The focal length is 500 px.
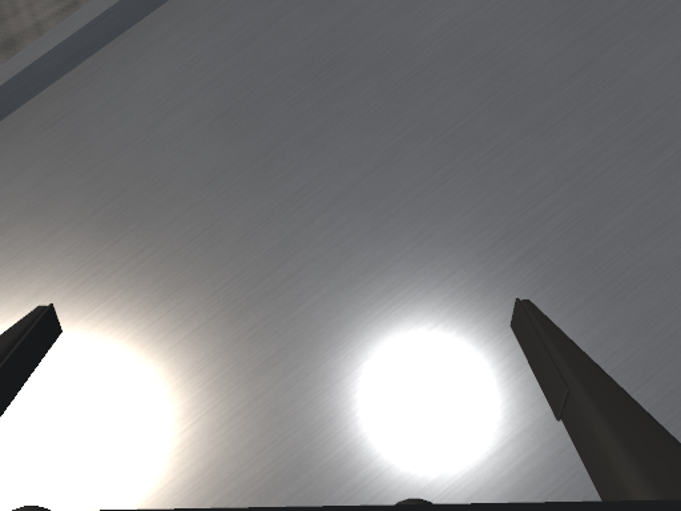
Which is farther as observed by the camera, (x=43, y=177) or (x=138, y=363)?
(x=43, y=177)

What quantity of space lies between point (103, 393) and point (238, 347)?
1.42 inches

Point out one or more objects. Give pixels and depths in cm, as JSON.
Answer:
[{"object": "tray", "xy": [333, 245], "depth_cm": 12.7}]

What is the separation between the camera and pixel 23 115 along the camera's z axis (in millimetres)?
155

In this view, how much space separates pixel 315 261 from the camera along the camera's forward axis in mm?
126

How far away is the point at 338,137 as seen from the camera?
135 millimetres

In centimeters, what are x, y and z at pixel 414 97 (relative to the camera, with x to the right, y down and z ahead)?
(2.0, -4.2, 13.5)

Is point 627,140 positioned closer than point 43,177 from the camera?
Yes

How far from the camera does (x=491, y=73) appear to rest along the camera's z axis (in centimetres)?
13.3

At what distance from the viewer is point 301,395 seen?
117 millimetres

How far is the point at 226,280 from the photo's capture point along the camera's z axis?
12.9 centimetres

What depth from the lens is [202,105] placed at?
14.5cm

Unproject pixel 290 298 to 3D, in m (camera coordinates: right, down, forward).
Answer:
(-0.012, 0.011, 0.124)

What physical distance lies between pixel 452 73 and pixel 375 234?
49 mm

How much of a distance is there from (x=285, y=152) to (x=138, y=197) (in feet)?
0.140

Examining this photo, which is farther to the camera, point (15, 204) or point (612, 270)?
point (15, 204)

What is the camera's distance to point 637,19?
131mm

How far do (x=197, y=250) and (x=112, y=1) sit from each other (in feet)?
0.267
